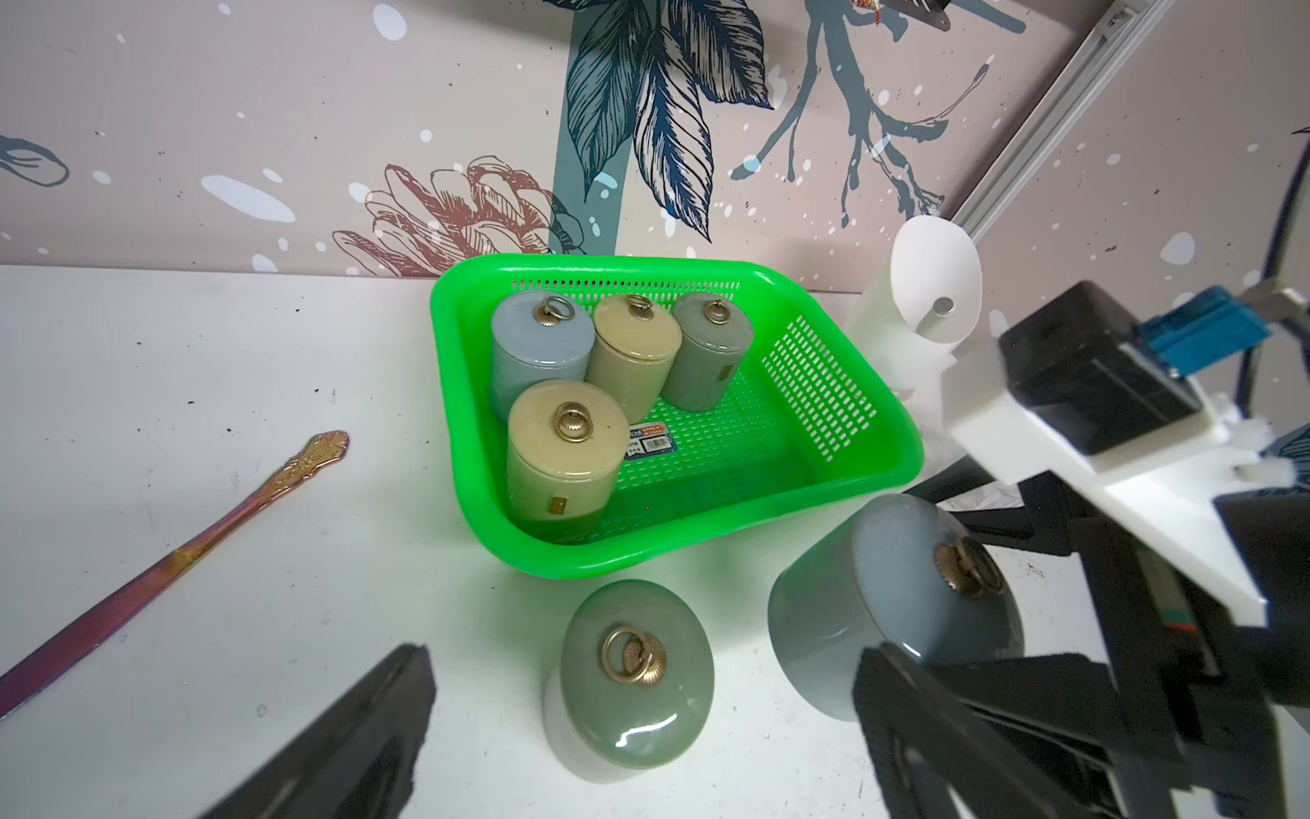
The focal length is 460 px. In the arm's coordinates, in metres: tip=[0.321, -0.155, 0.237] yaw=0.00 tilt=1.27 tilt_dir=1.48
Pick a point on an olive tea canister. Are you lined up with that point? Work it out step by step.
Olive tea canister: at (566, 448)
Going straight down, the gripper lands at: (530, 802)
Offset right in the image ≈ -0.016 m, after correcting for the viewing angle (in raw pixels, the point is right of the landing spot)
Offset up in the image ≈ 0.148 m
Image right, in the arm's axes = (cos(yaw), sin(yaw)) = (cos(0.00), sin(0.00)) = (1.000, 0.000)
Image up, in the arm's axes = (-sin(yaw), cos(yaw)) = (0.000, 1.000)
Move = offset right * image right + offset up * image up = -0.016 * (1.000, 0.000) + 0.148 * (0.000, 1.000) = (-0.016, 0.148) m
Target = tip + move = (0.321, -0.155) + (-0.016, 0.148) = (0.305, -0.007) m
Distance to move = sqrt((-0.016)^2 + 0.148^2) = 0.149 m
Lined up (within 0.02 m)? 0.149 >= 0.02, so no
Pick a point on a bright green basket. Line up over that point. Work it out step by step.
Bright green basket: at (807, 439)
Going straight down, the gripper lands at: (530, 802)
Offset right in the image ≈ 0.233 m
Offset up in the image ≈ 0.281 m
Image right, in the arm's axes = (cos(yaw), sin(yaw)) = (cos(0.00), sin(0.00)) = (1.000, 0.000)
Image up, in the arm's axes = (-sin(yaw), cos(yaw)) = (0.000, 1.000)
Move = offset right * image right + offset up * image up = 0.233 * (1.000, 0.000) + 0.281 * (0.000, 1.000) = (0.233, 0.281) m
Target = tip + move = (0.321, -0.155) + (0.233, 0.281) = (0.554, 0.126) m
Distance to move = sqrt(0.233^2 + 0.281^2) = 0.365 m
Already lined up (within 0.02 m)? 0.365 >= 0.02, so no
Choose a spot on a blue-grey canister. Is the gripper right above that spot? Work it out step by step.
Blue-grey canister: at (543, 334)
Going straight down, the gripper lands at: (530, 802)
Offset right in the image ≈ -0.045 m, after correcting for the viewing angle (in raw pixels, the point is right of the landing spot)
Offset up in the image ≈ 0.245 m
Image right, in the arm's axes = (cos(yaw), sin(yaw)) = (cos(0.00), sin(0.00)) = (1.000, 0.000)
Image up, in the arm's axes = (-sin(yaw), cos(yaw)) = (0.000, 1.000)
Move = offset right * image right + offset up * image up = -0.045 * (1.000, 0.000) + 0.245 * (0.000, 1.000) = (-0.045, 0.245) m
Target = tip + move = (0.321, -0.155) + (-0.045, 0.245) = (0.276, 0.090) m
Distance to move = sqrt((-0.045)^2 + 0.245^2) = 0.249 m
Lined up (within 0.02 m)? 0.249 >= 0.02, so no
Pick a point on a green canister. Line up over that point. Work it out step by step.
Green canister: at (716, 328)
Going straight down, the gripper lands at: (530, 802)
Offset right in the image ≈ 0.101 m
Offset up in the image ≈ 0.305 m
Image right, in the arm's axes = (cos(yaw), sin(yaw)) = (cos(0.00), sin(0.00)) = (1.000, 0.000)
Image up, in the arm's axes = (-sin(yaw), cos(yaw)) = (0.000, 1.000)
Move = offset right * image right + offset up * image up = 0.101 * (1.000, 0.000) + 0.305 * (0.000, 1.000) = (0.101, 0.305) m
Target = tip + move = (0.321, -0.155) + (0.101, 0.305) = (0.422, 0.150) m
Distance to move = sqrt(0.101^2 + 0.305^2) = 0.321 m
Already lined up (within 0.02 m)? 0.321 >= 0.02, so no
